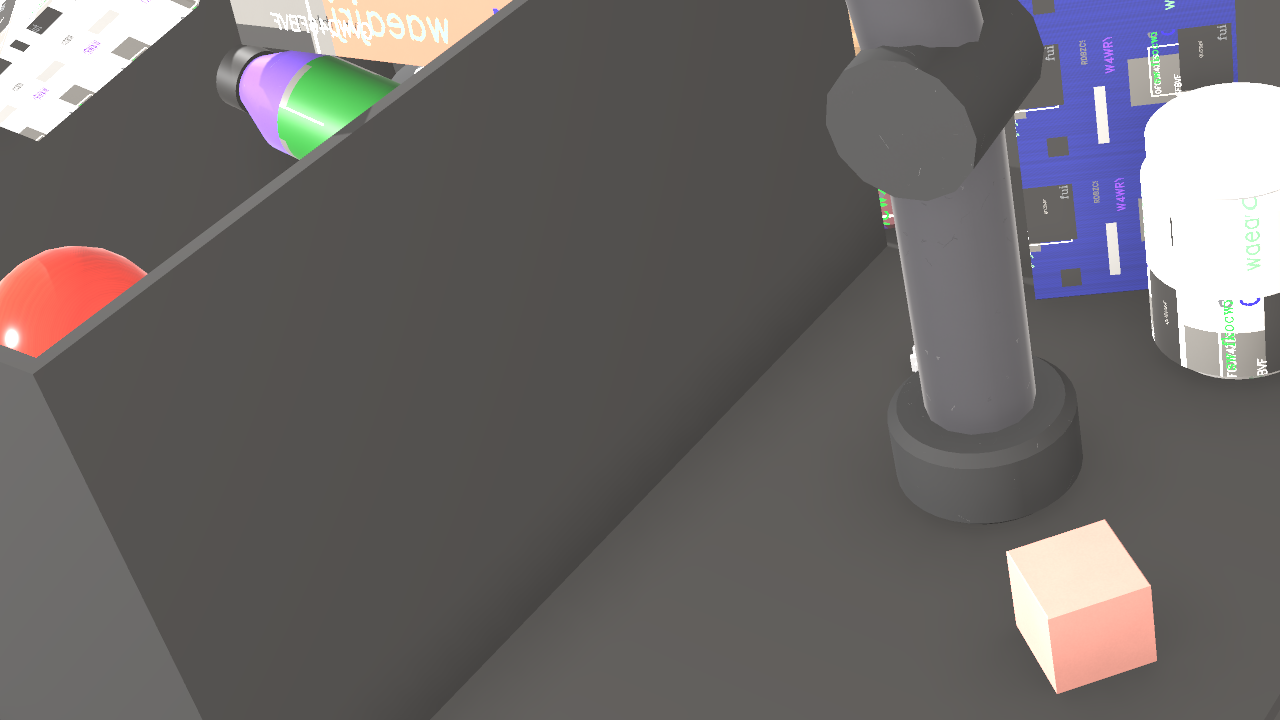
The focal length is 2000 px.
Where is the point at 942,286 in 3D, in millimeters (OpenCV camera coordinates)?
(106, -26, 702)

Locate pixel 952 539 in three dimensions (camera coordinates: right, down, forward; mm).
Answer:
(117, 67, 748)

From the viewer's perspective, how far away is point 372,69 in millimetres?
1041

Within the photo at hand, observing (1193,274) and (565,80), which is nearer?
(565,80)

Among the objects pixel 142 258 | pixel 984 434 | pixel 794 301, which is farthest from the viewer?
pixel 142 258

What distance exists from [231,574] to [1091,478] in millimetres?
327

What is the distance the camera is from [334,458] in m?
0.660

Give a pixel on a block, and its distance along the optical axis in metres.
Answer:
[1082, 606], 0.657 metres

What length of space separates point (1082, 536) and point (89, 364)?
33.4cm

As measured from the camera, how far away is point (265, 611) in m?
0.651

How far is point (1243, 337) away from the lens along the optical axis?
76.7 cm

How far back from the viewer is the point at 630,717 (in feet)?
2.331

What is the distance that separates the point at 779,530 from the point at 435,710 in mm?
149

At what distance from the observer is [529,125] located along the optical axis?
0.699 metres

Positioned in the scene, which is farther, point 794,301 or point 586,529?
point 794,301

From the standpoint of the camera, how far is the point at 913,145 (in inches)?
25.91

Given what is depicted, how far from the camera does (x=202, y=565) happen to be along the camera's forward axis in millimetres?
625

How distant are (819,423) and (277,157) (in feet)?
1.114
